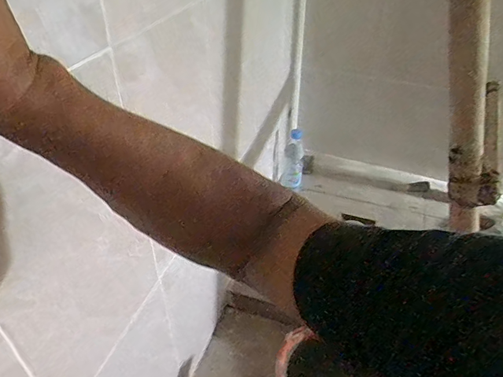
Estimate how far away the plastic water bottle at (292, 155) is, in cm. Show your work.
Opposite edges: (299, 129), (289, 188)
Actual span ≈ 19.8 cm
Span in pixels = √((299 - 289)² + (188 - 129)²) = 60 px
Focal length ≈ 410 px
Depth = focal length · actual span / span in pixels = 410 · 19.8 / 60 = 135.3 cm
